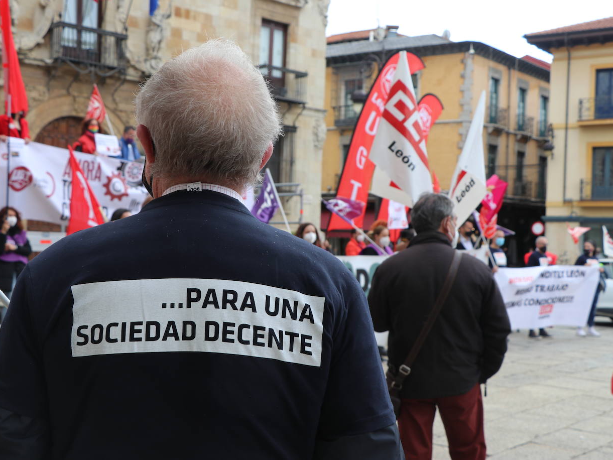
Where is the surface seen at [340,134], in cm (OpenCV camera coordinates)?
(167, -468, 3686)

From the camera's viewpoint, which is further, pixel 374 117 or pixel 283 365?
pixel 374 117

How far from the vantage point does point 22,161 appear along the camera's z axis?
29.9 ft

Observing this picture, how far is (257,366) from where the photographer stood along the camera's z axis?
1475mm

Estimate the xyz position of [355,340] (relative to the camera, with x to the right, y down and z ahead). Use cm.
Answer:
(10, 23, 159)

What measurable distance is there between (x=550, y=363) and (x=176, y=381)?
9.26 m

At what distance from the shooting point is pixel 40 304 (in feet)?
4.85

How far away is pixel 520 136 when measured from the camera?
39399mm

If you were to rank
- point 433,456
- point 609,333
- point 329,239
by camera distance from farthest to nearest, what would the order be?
point 329,239
point 609,333
point 433,456

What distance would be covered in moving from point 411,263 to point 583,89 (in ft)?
108

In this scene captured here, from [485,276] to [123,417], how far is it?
9.68ft

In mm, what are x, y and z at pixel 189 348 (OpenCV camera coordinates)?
(-227, 229, 1459)

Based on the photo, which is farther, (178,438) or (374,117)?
(374,117)

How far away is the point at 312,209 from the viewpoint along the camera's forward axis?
2124 centimetres

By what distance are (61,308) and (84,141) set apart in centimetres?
944

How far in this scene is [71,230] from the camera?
26.0ft

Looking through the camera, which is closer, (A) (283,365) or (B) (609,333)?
(A) (283,365)

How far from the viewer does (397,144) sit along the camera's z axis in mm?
7185

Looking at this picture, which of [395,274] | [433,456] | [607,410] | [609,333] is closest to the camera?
[395,274]

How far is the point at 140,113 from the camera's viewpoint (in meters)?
1.62

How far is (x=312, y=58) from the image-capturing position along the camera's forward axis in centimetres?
2146

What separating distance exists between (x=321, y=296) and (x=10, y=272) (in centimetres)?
865

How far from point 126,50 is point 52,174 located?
27.8 ft
